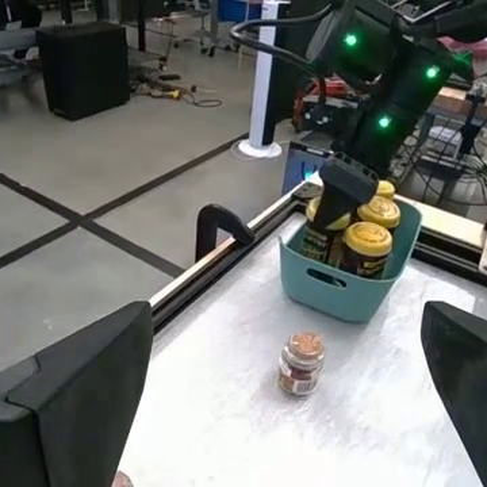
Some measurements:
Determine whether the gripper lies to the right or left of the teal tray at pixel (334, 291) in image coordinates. left
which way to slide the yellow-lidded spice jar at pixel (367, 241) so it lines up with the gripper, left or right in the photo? left
